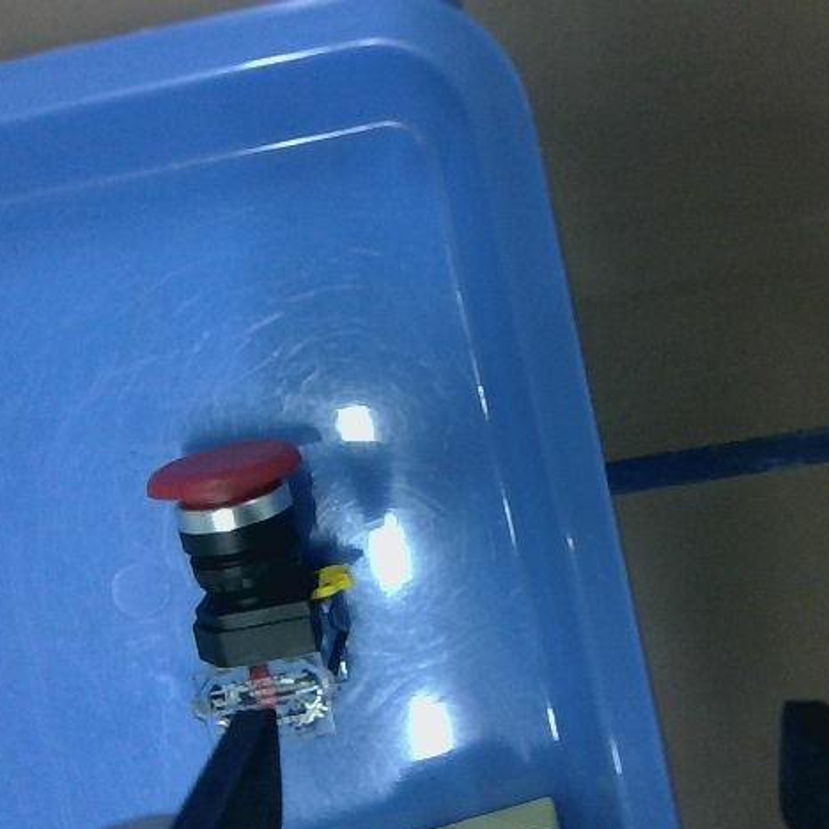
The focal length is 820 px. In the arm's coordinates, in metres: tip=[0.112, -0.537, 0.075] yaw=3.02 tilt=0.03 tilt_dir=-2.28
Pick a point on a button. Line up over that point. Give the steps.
Button: at (247, 564)
Going straight down, the gripper lands at: (500, 602)
Gap right in the image ≈ -0.066 m
Gap up in the image ≈ 0.020 m
Image right, in the arm's axes = (cos(yaw), sin(yaw)) = (cos(3.02), sin(3.02)) = (-0.993, 0.121)
Image up, in the arm's axes = (-sin(yaw), cos(yaw)) = (-0.121, -0.993)
Move = gap right × image right + gap up × image up = -0.066 × (-0.993, 0.121) + 0.020 × (-0.121, -0.993) = (0.063, -0.028) m
Target = tip + move = (0.112, -0.537) + (0.063, -0.028) = (0.175, -0.565) m
Length of the move = √(0.063² + (-0.028)²) = 0.069 m
Lined up before moving (within 0.02 m)? 0.069 ≥ 0.02, so no
